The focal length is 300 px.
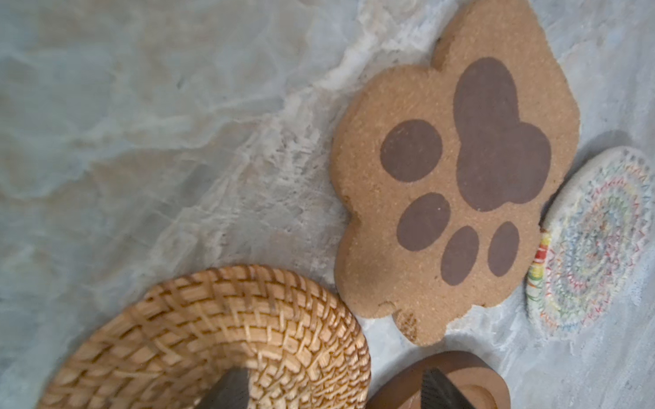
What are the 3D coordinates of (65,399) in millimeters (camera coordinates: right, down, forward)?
(-68, 48, 80)

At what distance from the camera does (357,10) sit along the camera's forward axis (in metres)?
0.087

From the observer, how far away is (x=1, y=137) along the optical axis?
6.6 cm

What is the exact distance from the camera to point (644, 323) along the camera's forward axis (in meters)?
0.227

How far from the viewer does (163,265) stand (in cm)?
8.4

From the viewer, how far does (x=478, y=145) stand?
111 mm

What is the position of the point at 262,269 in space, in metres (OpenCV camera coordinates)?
(-0.020, 0.019, 0.093)

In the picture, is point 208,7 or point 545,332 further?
point 545,332

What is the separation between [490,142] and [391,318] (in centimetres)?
7.7

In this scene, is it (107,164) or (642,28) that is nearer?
(107,164)

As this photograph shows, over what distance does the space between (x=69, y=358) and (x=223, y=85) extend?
77 millimetres

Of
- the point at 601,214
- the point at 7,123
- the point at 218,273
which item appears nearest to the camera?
the point at 7,123

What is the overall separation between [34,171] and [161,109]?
29mm

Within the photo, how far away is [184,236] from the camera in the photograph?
0.277ft

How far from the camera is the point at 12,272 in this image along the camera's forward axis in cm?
7.2

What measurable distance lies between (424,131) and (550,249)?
0.330 ft

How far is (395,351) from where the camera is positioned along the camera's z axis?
0.128m

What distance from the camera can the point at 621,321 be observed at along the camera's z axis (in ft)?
0.685

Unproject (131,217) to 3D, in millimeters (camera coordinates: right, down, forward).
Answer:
(-50, 3, 78)

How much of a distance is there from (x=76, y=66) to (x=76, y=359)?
67 mm

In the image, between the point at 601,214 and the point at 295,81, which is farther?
the point at 601,214

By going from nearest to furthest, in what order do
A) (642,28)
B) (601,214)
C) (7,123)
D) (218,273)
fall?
1. (7,123)
2. (218,273)
3. (642,28)
4. (601,214)

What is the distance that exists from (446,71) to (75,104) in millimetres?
103
